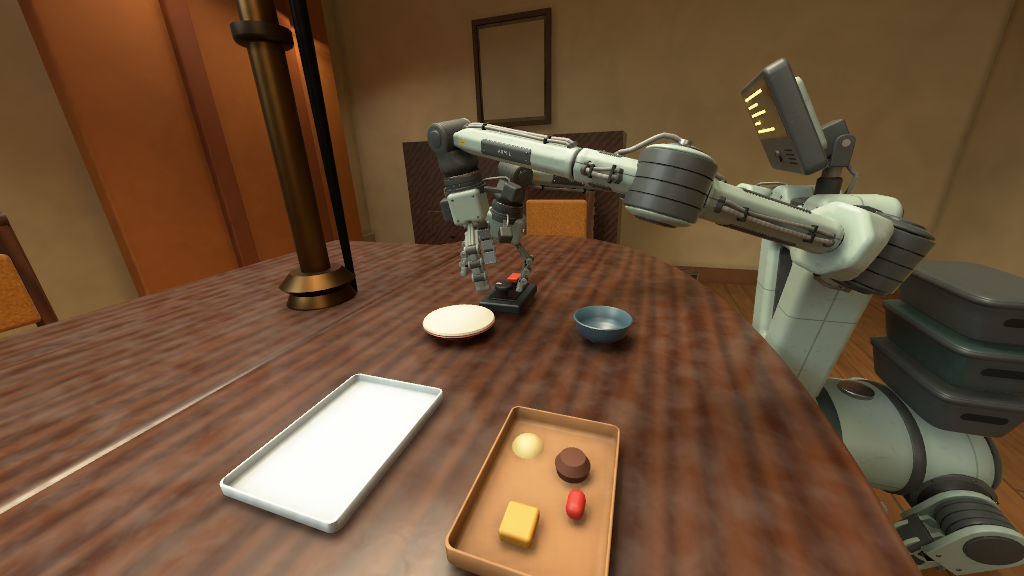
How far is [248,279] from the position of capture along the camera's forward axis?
114.7cm

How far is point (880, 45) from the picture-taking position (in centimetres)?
245.4

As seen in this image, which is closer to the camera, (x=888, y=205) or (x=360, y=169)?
(x=888, y=205)

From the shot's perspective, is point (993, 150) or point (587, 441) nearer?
point (587, 441)

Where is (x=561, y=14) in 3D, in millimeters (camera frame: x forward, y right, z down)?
(2974, 402, -2219)

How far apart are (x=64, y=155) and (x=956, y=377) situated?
3555 millimetres

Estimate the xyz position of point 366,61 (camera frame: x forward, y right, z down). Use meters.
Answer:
(3.630, -1.441, -2.243)

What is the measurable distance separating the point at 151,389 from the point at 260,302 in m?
0.39

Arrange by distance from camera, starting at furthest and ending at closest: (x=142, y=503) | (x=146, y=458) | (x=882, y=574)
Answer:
(x=146, y=458)
(x=142, y=503)
(x=882, y=574)

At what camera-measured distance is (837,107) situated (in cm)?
262.7

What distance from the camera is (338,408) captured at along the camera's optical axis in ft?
1.74

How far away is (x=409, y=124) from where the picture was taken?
3707mm

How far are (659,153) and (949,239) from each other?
3.58m

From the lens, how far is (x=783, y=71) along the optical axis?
56.0 cm

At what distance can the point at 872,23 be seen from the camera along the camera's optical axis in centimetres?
243.2

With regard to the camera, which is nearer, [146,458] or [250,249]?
[146,458]

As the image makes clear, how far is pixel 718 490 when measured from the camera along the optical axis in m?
0.39

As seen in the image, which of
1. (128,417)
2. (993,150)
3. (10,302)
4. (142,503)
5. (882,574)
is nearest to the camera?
(882,574)

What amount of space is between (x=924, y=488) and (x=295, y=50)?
4.04 metres

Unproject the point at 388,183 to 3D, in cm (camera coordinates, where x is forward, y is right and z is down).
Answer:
(401.3, -135.2, -114.4)

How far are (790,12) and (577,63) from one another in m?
1.48

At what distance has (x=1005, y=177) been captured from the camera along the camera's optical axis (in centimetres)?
218.1

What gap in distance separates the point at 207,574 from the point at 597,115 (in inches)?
135.79
